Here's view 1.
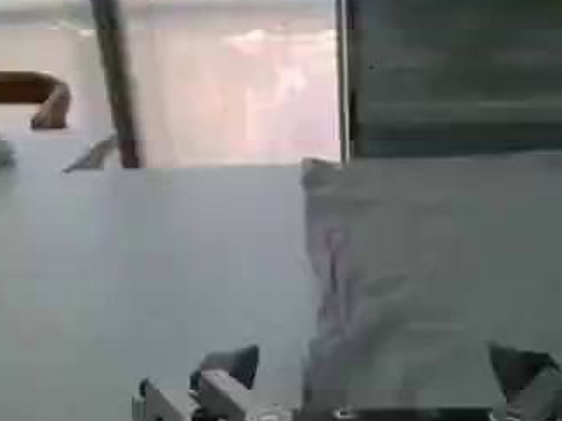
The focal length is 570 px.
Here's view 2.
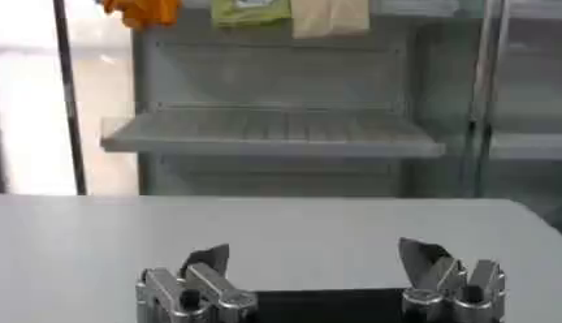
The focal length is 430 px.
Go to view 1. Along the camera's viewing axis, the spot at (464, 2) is 1.41 m out.
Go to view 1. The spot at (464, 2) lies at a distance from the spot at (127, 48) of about 0.99 m.
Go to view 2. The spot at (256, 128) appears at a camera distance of 1.24 m.
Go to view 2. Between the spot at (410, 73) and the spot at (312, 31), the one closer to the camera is the spot at (312, 31).
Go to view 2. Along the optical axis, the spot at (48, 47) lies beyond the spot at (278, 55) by 0.25 m.
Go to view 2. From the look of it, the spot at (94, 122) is 1.60 m from the camera.
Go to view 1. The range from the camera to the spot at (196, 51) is 1.75 m.
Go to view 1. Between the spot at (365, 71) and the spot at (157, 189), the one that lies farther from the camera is the spot at (365, 71).
